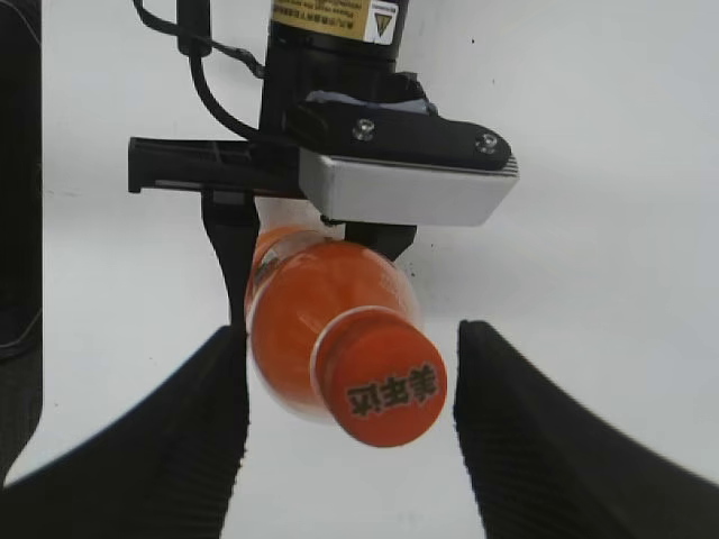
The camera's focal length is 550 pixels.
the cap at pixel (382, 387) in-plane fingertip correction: 1 centimeter to the right and 3 centimeters down
